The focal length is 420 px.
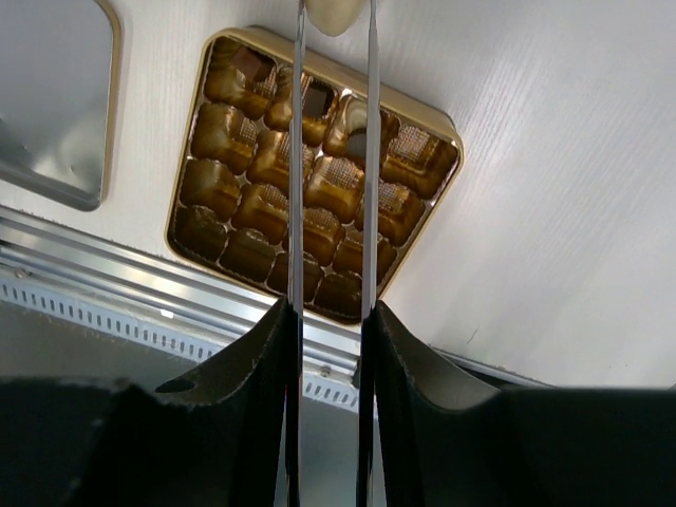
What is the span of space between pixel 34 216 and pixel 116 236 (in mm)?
89

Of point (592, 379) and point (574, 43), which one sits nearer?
point (574, 43)

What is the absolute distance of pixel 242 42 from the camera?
0.25 meters

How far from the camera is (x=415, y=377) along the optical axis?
76 mm

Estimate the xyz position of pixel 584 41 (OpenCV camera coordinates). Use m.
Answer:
(0.163, -0.140, 0.271)

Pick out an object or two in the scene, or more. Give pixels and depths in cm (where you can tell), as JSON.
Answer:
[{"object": "gold gridded tin", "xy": [444, 158], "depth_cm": 28.4}, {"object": "cream-white chocolate", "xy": [334, 13]}]

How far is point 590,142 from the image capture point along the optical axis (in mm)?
303

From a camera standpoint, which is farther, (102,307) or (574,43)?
(102,307)

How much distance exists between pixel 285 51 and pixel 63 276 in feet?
1.17

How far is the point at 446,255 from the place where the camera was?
1.210 feet

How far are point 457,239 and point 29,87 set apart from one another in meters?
0.38

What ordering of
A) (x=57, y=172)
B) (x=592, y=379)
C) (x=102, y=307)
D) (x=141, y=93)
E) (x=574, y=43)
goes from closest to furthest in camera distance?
(x=574, y=43), (x=141, y=93), (x=57, y=172), (x=592, y=379), (x=102, y=307)

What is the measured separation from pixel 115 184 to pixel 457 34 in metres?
0.31

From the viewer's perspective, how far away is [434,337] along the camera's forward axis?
16.52 inches

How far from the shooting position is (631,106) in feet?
0.94

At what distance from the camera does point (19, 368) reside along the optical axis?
53.5 centimetres

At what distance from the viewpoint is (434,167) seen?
0.29 meters

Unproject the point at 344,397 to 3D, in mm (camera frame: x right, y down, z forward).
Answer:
(6, 167, 476)
